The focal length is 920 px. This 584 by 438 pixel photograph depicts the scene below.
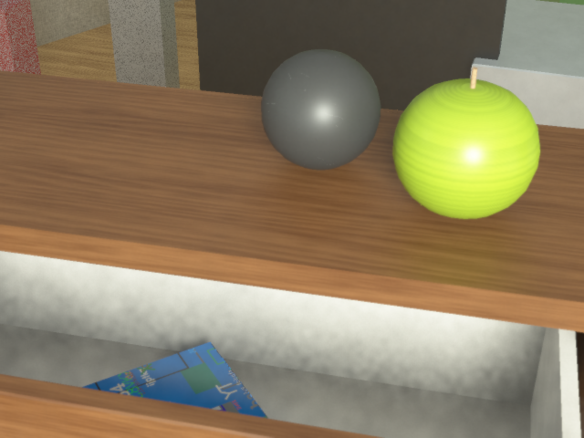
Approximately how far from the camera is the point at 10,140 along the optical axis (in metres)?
0.550

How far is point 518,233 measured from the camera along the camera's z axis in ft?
1.530

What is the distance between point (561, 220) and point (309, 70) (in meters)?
0.153

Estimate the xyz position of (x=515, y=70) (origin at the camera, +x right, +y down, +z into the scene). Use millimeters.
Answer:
(573, -381, 2350)

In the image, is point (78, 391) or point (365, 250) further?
point (365, 250)

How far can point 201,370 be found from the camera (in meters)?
0.548

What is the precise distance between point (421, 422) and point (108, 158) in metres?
0.245

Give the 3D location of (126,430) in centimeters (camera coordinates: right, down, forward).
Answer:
(-7.0, 8.9, 38.8)

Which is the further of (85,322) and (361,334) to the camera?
(85,322)

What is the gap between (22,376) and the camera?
0.588 metres

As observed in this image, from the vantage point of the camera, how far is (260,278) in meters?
0.452

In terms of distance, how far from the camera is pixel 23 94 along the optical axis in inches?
23.81

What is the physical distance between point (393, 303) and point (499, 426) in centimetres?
15.8

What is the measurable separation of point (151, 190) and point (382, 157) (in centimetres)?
13.6

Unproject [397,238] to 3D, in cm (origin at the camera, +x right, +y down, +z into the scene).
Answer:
(5.3, 1.0, 46.1)

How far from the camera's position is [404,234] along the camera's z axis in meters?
0.464

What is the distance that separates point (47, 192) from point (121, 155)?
0.176ft

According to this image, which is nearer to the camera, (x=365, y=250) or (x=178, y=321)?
(x=365, y=250)

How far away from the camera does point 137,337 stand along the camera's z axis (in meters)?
0.610

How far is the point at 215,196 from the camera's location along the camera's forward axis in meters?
0.495

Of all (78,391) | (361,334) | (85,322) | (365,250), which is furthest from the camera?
(85,322)

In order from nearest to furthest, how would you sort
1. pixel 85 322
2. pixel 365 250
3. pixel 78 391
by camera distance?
pixel 78 391, pixel 365 250, pixel 85 322

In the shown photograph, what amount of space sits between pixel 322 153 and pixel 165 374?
167 millimetres
